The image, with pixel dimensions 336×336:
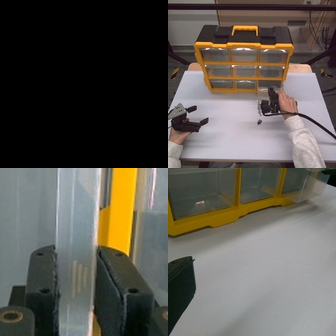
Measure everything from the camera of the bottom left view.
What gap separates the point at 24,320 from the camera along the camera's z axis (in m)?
0.07

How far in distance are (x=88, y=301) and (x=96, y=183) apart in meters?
0.03

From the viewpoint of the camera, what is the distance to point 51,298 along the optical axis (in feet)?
0.24

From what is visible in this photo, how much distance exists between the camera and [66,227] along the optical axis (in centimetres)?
8.1

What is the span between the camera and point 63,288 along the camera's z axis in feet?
0.27

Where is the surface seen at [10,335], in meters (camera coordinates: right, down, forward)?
(-0.016, 0.018, 0.061)

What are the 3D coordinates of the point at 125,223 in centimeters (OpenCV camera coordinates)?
(2.0, -1.4, 14.9)

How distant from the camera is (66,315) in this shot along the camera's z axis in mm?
85

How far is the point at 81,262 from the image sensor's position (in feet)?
0.27

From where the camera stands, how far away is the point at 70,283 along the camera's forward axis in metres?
0.08

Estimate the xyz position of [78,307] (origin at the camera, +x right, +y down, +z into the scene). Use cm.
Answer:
(-0.2, 1.6, 8.5)

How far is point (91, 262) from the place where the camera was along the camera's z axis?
0.276 ft

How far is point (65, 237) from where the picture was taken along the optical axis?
0.08 metres
